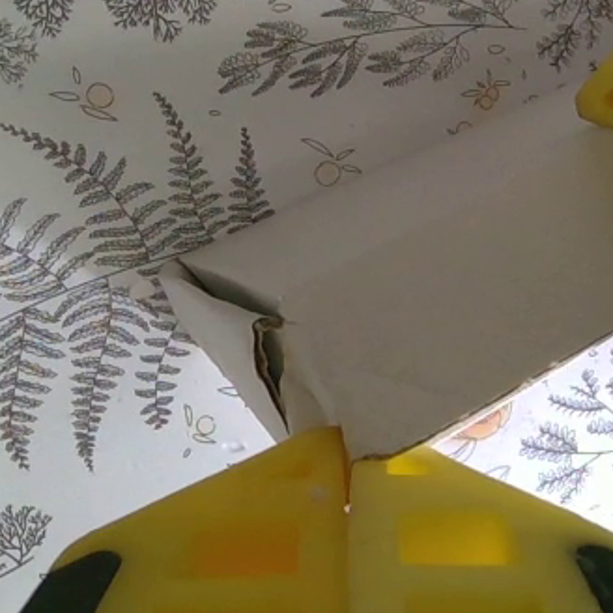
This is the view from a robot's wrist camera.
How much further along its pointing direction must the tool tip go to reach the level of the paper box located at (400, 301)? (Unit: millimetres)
15 millimetres
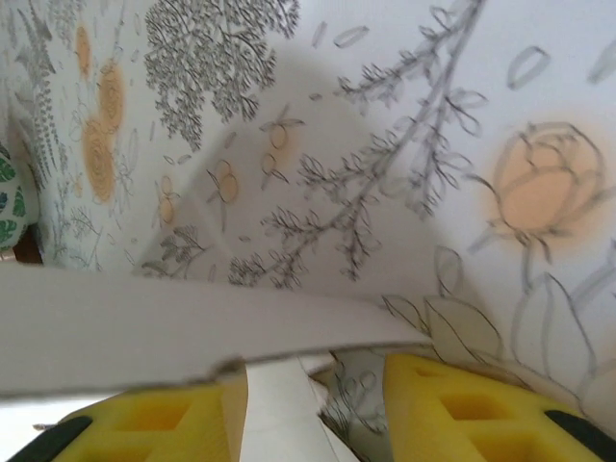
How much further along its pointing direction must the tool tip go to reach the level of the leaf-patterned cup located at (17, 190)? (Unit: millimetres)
207 millimetres
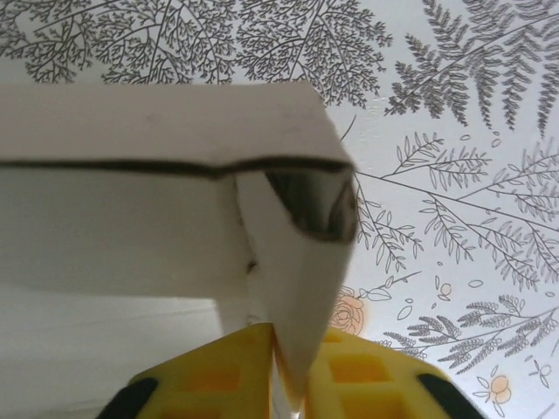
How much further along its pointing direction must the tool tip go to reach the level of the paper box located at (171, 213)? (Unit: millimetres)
36 millimetres
